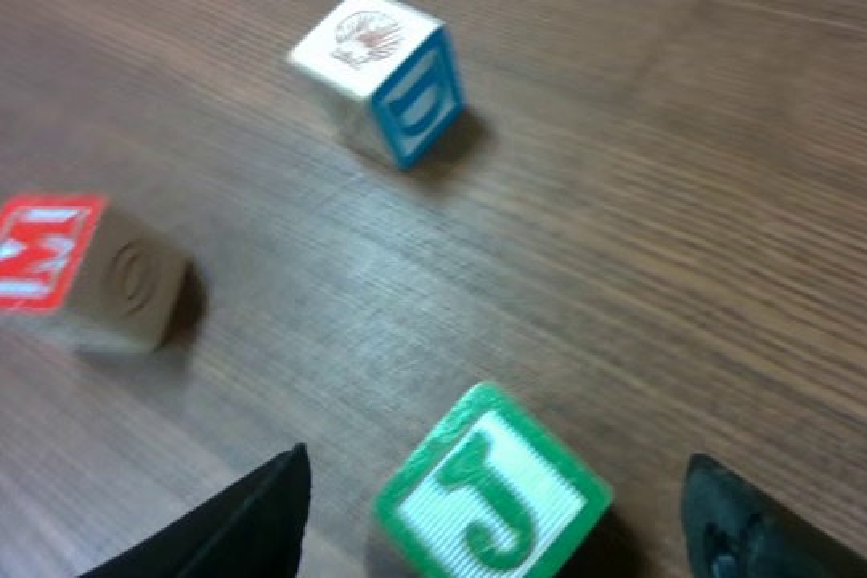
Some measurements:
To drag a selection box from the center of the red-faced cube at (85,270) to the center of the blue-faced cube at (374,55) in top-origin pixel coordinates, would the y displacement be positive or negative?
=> negative
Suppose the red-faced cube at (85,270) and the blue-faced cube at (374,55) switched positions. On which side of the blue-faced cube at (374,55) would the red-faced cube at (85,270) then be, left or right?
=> right
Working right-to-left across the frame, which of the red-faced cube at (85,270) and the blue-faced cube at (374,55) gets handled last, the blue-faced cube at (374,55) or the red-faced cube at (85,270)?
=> the red-faced cube
